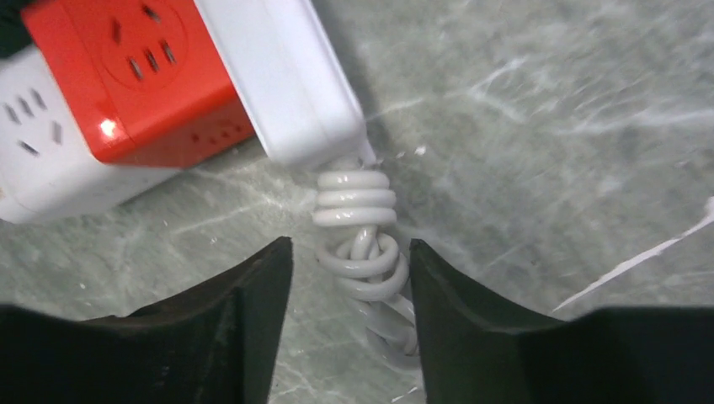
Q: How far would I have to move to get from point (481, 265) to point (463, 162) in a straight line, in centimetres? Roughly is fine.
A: 5cm.
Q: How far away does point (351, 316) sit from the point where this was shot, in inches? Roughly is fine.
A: 8in.
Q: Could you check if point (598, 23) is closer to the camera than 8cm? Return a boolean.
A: False
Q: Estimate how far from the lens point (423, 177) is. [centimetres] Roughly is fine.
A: 18cm.
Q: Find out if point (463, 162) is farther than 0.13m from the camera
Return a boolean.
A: True
